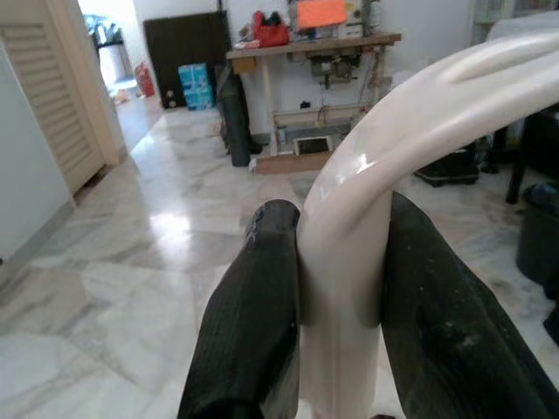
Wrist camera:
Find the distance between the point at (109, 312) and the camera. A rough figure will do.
1.18 metres
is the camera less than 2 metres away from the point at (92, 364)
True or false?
true
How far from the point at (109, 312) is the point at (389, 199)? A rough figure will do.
1.31 metres
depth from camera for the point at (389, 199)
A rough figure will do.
0.07 metres
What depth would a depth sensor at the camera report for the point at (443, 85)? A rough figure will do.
0.06 metres
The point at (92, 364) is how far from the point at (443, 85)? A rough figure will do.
1.20 metres
